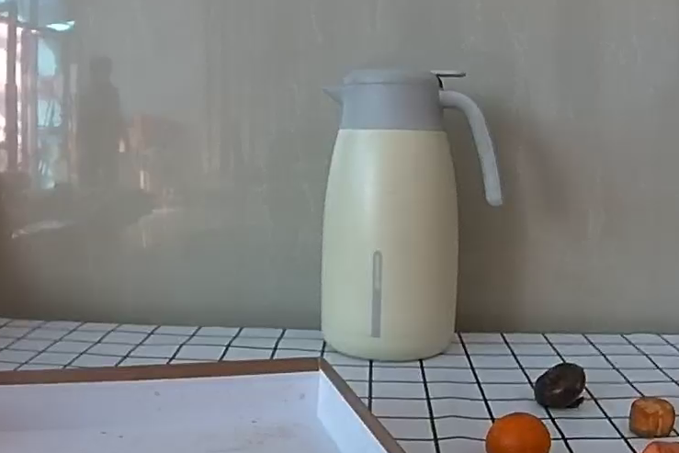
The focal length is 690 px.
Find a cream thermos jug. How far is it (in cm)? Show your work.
Pixel: (390, 223)
Edges: (409, 359), (414, 70)
Span in pixels = sqrt((414 - 409)**2 + (359 - 70)**2) = 289 px
Real span ~ 26.7 cm
Distance from the camera = focal length * real span / span in pixels = 690 * 26.7 / 289 = 63.7 cm
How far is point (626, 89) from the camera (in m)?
0.704
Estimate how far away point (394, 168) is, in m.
0.608
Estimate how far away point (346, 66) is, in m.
0.721
